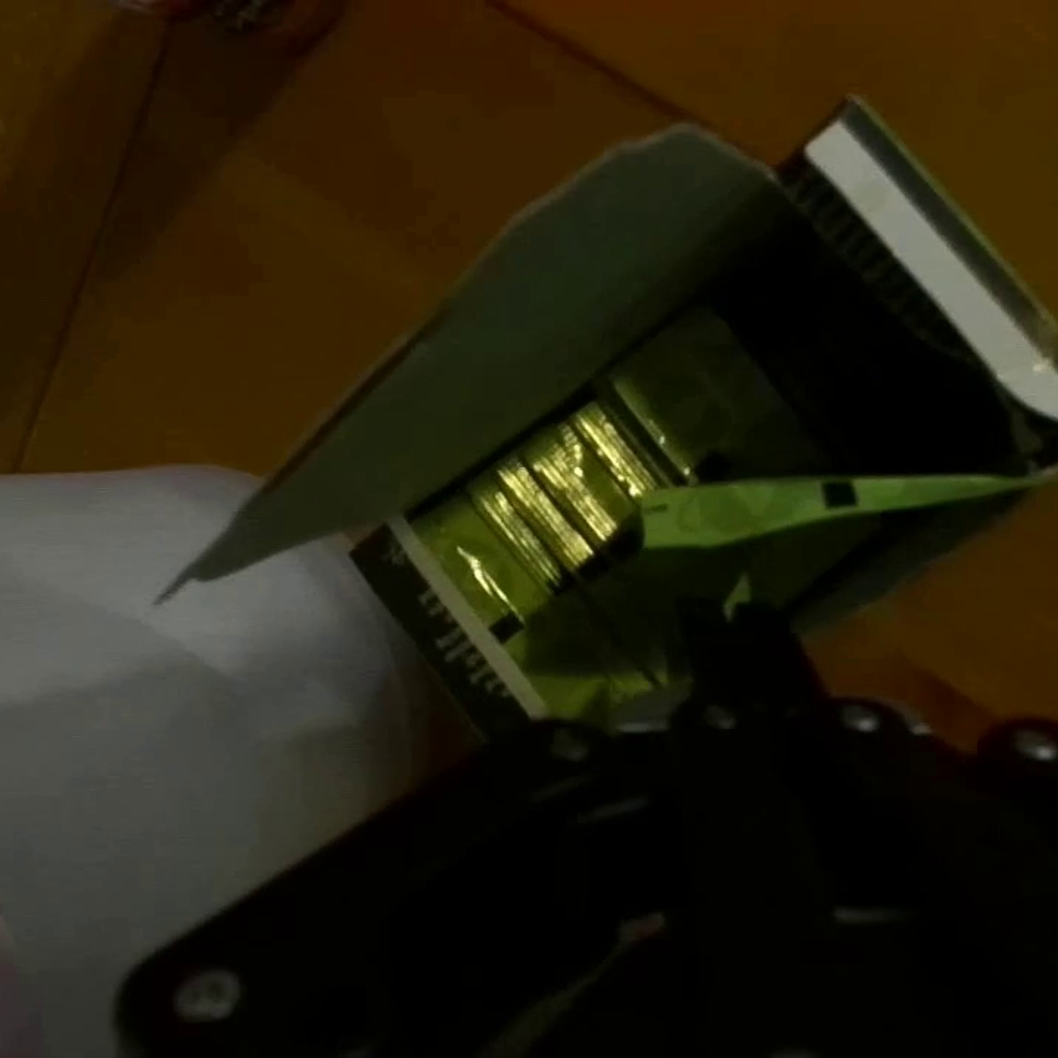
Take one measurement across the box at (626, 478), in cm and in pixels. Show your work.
Physical size ≈ 13.3 cm
Endpoints: (423, 650), (951, 206)
Size in the image = √((951 − 423)² + (650 − 206)²) = 690 px
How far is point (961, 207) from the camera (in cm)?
24.9
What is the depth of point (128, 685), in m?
0.236
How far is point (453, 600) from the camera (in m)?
0.227
